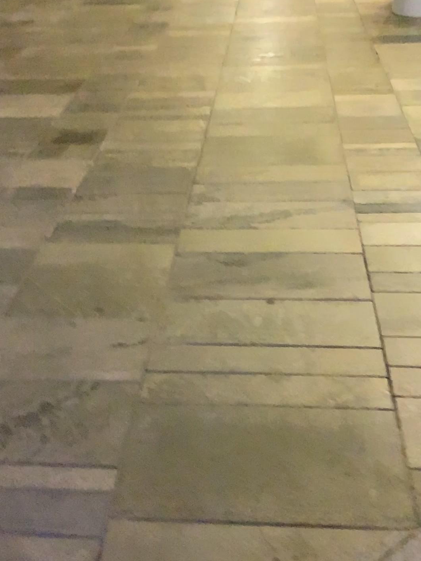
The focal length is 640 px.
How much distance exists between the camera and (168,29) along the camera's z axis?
4615mm

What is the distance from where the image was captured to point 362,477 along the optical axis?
1.31 m

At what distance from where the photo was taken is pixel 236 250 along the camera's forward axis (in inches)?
80.8

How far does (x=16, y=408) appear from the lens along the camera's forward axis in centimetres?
152

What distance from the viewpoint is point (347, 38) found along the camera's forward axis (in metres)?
4.14

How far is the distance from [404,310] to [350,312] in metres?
0.15

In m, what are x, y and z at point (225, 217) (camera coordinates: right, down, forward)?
(0.05, -0.22, 2.23)

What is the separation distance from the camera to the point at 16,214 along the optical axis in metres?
2.32

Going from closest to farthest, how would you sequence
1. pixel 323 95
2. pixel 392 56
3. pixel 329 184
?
pixel 329 184, pixel 323 95, pixel 392 56

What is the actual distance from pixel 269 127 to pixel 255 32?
1807 mm

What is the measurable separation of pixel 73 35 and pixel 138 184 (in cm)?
267

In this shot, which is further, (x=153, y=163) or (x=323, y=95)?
(x=323, y=95)

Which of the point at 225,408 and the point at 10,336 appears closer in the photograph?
the point at 225,408

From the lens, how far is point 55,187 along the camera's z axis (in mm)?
2489

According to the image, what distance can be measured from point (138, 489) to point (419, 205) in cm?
146

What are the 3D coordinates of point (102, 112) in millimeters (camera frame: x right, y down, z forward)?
(-535, -832, 3171)

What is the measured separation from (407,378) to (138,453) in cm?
66

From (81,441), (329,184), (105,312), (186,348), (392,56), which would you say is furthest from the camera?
(392,56)

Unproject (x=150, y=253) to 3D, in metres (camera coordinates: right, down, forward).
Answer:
(-0.19, -0.09, 2.06)

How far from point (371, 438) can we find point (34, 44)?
13.1 ft

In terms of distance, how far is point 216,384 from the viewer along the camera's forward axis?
1555mm

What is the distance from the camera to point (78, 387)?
1.57 m

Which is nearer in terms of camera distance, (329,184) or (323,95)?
(329,184)
